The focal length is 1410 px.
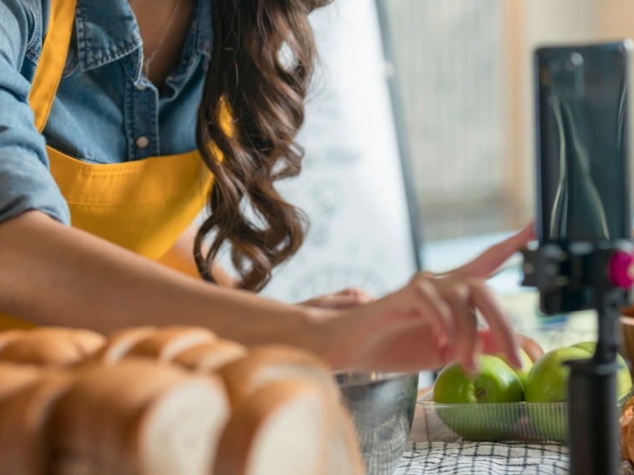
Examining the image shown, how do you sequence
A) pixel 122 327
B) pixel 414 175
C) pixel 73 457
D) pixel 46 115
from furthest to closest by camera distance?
1. pixel 414 175
2. pixel 46 115
3. pixel 122 327
4. pixel 73 457

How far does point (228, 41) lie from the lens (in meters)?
1.85

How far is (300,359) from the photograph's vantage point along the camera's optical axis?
96 cm

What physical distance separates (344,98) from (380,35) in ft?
0.60

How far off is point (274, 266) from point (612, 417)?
100 cm

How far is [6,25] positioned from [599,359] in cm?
78

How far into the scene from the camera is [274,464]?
85 cm

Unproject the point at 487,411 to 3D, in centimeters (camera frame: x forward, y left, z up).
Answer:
(133, -16, -16)

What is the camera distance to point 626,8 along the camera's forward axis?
4.79 m

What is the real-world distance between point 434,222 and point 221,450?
3615 mm

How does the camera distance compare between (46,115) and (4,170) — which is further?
(46,115)

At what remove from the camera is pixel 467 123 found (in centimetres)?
444

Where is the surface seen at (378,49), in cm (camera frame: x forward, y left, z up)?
(330, -14, 44)

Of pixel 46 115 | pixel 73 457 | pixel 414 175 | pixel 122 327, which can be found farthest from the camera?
pixel 414 175

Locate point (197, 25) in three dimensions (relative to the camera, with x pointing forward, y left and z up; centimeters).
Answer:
(184, 15, 27)

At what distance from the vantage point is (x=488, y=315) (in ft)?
3.35

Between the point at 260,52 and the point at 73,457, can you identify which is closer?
the point at 73,457

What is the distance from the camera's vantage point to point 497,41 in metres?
4.49

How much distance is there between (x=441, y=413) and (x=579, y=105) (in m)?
0.47

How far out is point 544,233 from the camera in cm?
100

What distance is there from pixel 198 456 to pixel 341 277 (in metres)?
2.36

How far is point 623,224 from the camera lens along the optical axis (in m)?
0.99

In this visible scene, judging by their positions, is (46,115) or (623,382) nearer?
(623,382)
